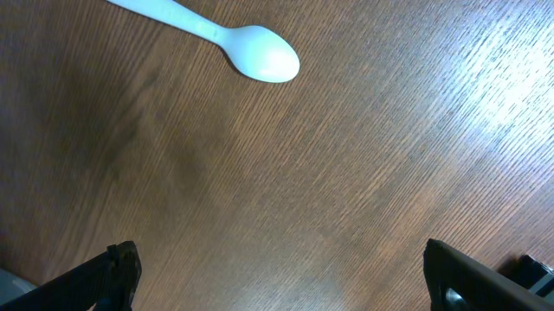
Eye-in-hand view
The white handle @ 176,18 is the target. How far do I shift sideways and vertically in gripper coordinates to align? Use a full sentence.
Aligning the claw with the white handle @ 176,18 in gripper coordinates takes 2.7 inches left and 3.0 inches up.
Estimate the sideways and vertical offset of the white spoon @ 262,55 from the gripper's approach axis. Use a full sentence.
The sideways and vertical offset from the gripper's axis to the white spoon @ 262,55 is 0.3 inches left and 2.1 inches up.
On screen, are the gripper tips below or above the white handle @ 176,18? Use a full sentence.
The gripper tips appear below the white handle @ 176,18 in the picture.
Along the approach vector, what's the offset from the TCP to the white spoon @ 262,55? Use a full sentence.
For the fingertips to be even with the white spoon @ 262,55, the arm must advance 5.1 inches.
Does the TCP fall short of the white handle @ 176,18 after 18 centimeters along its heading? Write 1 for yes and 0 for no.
0
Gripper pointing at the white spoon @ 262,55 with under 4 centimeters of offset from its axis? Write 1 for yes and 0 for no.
0
